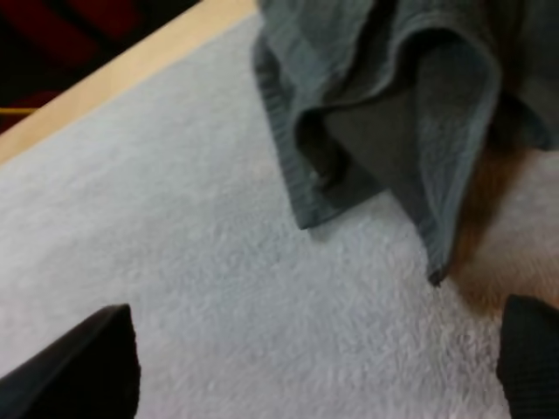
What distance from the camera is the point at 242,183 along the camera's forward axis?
0.338 metres

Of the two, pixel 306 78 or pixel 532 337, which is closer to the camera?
pixel 532 337

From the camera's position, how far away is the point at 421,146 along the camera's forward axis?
0.747 feet

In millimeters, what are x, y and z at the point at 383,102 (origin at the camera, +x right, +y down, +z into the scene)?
(43, -51, 237)

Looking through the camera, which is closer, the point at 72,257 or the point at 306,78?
the point at 306,78

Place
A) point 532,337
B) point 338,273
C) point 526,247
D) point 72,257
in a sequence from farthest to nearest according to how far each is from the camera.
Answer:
point 72,257 → point 338,273 → point 526,247 → point 532,337

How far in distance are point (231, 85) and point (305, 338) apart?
0.214 metres

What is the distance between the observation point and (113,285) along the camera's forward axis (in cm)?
37.4

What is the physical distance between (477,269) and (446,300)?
0.018m

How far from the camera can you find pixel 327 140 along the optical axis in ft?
0.901

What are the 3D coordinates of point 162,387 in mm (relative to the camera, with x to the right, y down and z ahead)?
(-69, 95, 302)

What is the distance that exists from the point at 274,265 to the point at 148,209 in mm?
140

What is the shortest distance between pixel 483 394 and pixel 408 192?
0.088 meters

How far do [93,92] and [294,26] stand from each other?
0.342m

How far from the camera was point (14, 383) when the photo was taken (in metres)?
0.077

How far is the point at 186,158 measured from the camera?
38.8 centimetres

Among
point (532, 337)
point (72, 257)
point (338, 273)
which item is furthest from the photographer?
point (72, 257)

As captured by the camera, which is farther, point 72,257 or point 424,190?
point 72,257

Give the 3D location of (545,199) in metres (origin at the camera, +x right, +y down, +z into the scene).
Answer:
(0.106, -0.008, 0.219)

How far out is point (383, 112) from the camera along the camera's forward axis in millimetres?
238

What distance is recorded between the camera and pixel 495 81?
20.4 cm

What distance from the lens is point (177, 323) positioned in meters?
0.317

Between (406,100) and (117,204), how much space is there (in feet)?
0.867
